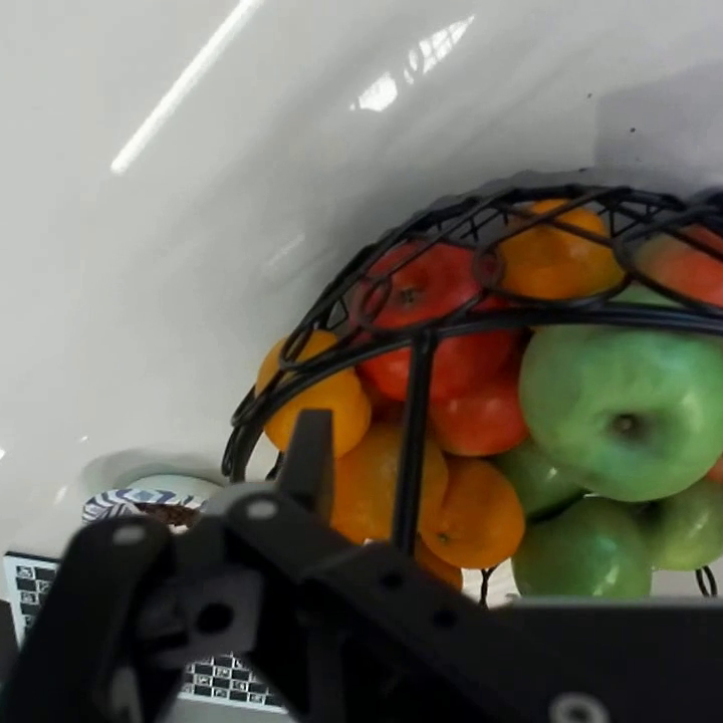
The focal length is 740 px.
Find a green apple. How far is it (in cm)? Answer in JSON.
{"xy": [629, 390], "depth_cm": 22.1}
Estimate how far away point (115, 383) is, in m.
0.48
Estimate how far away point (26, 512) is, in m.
0.66
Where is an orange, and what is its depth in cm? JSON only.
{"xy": [472, 533], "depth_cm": 34.5}
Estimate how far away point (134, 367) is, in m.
0.46
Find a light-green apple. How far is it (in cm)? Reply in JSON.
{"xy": [691, 523], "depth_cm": 37.4}
